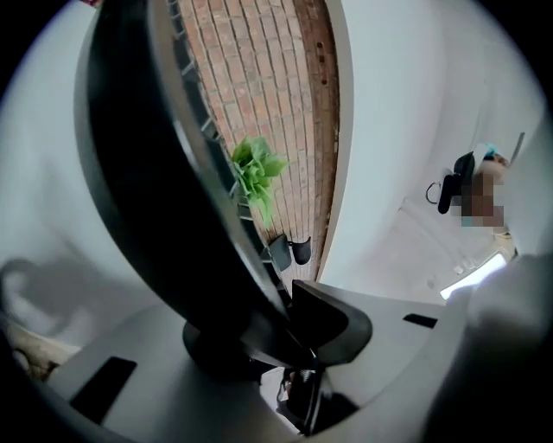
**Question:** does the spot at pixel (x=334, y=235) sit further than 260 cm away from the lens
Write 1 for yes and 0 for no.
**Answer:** 0

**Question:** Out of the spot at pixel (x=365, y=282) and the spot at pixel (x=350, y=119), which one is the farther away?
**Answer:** The spot at pixel (x=365, y=282).

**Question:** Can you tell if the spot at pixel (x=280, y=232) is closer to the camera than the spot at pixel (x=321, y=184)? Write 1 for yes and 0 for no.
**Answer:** 0

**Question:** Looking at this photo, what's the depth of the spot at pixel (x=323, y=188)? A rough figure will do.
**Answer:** About 87 cm.

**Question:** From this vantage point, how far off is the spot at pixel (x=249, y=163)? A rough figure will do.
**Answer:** About 21 cm.

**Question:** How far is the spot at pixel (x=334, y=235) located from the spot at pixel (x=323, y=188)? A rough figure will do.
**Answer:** About 49 cm.

